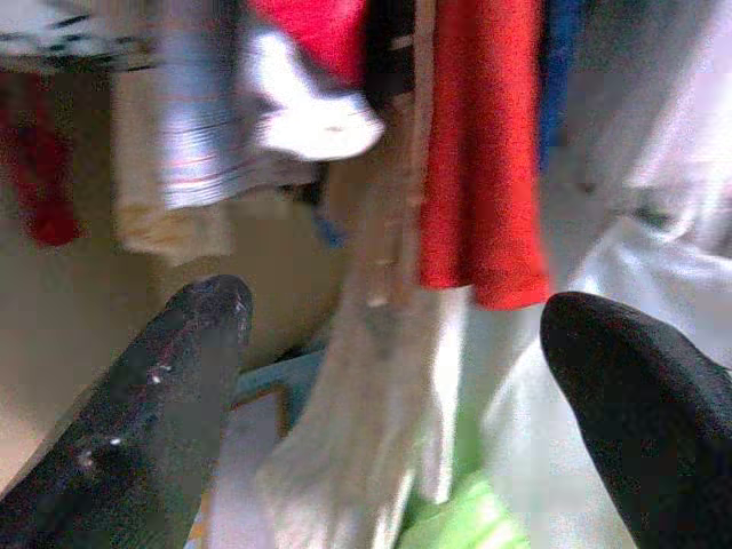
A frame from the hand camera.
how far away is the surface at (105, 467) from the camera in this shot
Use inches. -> approximately 2.2 in
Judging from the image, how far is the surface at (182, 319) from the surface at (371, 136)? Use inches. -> approximately 4.2 in
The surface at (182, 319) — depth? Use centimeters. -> approximately 7.5 cm
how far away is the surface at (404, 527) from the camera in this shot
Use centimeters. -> approximately 39.6 cm
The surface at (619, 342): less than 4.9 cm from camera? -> no
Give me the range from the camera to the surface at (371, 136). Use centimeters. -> approximately 16.2 cm
